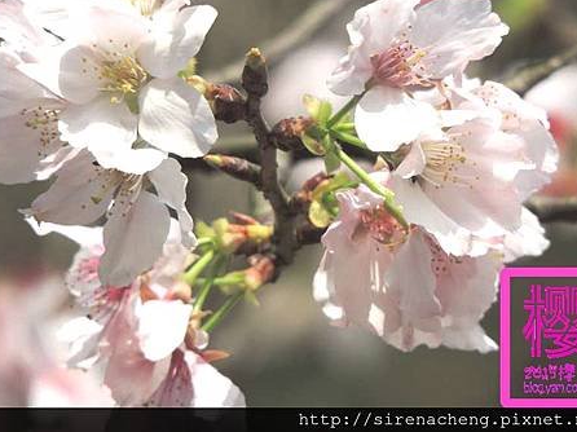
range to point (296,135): 30.7 cm
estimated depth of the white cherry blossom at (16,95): 30.4 cm
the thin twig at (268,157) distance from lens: 31.6 cm
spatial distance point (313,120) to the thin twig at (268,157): 1.4 cm
